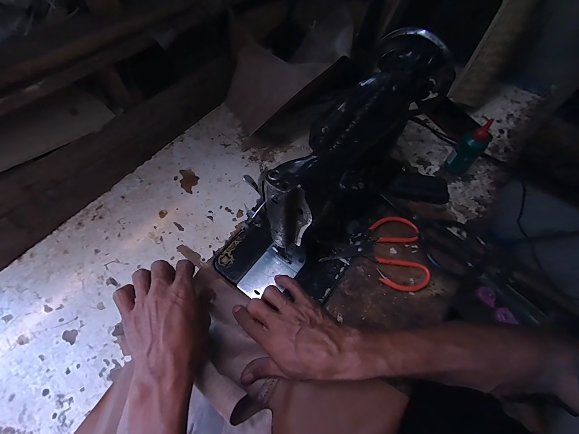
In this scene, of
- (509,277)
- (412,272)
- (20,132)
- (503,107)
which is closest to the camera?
(412,272)

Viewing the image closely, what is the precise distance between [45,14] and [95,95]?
136 millimetres

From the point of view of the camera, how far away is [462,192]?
1.611 feet

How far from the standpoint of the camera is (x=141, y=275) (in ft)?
1.080

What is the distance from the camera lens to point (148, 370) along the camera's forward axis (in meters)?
0.266

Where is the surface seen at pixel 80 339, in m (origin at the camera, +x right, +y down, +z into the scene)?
(-0.289, 0.170, 0.374)

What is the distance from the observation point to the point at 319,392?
340mm

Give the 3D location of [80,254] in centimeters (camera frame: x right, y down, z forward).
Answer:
(-33.5, 6.0, 43.3)

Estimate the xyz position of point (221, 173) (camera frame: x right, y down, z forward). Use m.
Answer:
(-0.129, -0.084, 0.515)

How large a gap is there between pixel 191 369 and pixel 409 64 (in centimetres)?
47.3

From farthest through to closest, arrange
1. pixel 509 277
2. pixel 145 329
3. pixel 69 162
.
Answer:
pixel 509 277
pixel 69 162
pixel 145 329

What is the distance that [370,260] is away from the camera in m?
0.428

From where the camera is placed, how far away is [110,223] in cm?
46.2

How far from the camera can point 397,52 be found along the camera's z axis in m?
0.403

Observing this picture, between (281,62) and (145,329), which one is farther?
(281,62)

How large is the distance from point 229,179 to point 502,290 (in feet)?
2.980

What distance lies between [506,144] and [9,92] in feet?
2.839

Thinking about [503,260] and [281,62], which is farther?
[503,260]

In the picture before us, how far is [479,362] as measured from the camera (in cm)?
29.3

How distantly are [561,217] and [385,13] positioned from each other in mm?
881

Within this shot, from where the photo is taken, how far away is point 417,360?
0.300m

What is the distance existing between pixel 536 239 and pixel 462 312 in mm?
403

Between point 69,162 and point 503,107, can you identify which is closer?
point 69,162
